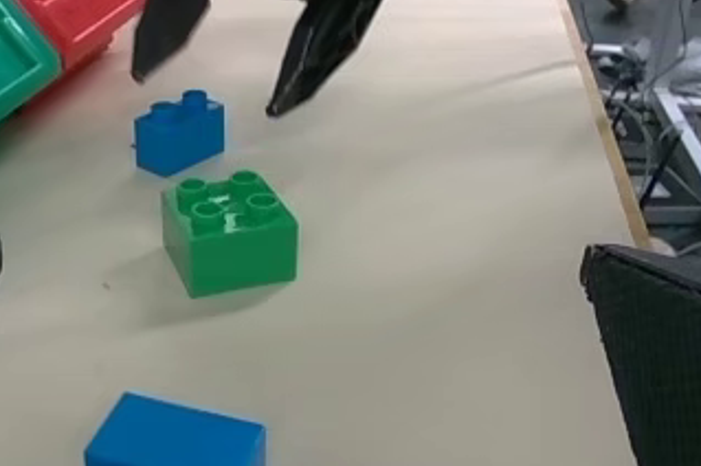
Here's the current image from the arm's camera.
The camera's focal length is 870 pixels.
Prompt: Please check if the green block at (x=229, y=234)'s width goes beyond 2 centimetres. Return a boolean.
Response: True

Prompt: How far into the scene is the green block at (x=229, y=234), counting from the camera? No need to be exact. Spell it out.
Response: Twenty-four centimetres

